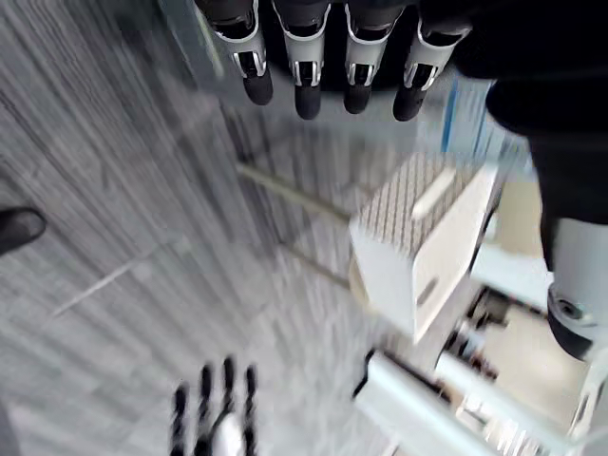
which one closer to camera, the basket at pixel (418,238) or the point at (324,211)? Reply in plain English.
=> the basket at pixel (418,238)
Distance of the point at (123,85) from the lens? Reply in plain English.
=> Close to 53.5 cm.
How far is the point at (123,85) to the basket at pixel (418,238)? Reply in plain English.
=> It comes to 59.2 cm.
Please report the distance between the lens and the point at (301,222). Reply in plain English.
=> I'd say 109.7 cm.
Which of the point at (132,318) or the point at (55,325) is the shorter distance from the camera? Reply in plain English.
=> Closer: the point at (55,325)
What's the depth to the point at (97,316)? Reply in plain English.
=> Estimated at 65.4 cm.
